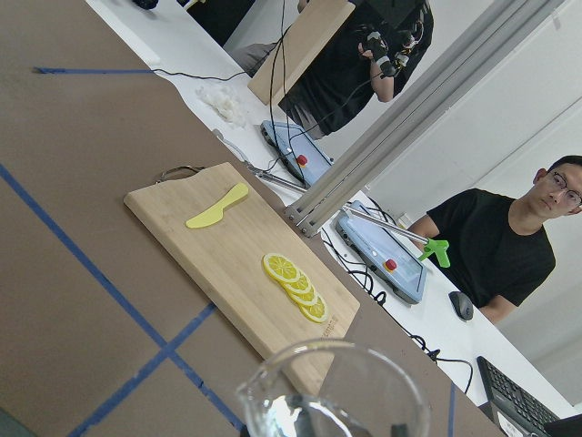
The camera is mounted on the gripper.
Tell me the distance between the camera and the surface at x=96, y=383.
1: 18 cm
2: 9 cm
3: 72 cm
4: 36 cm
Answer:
4
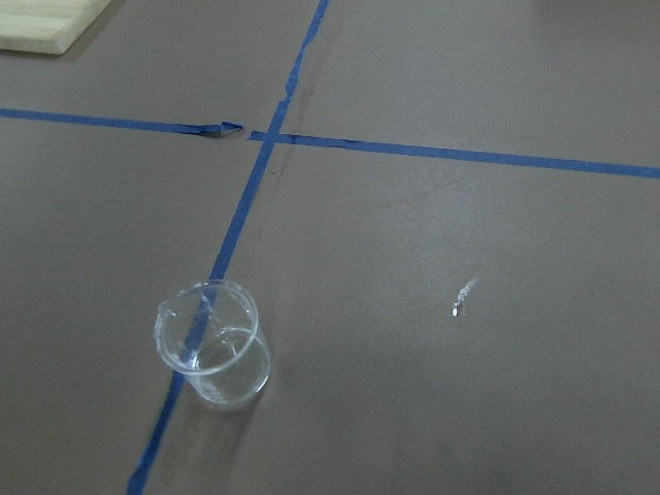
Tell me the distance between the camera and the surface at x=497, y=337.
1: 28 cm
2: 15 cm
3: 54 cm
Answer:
1
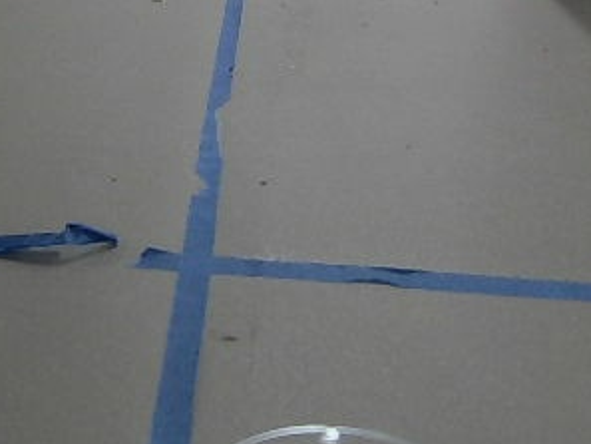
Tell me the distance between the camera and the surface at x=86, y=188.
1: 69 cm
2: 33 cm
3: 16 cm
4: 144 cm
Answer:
2
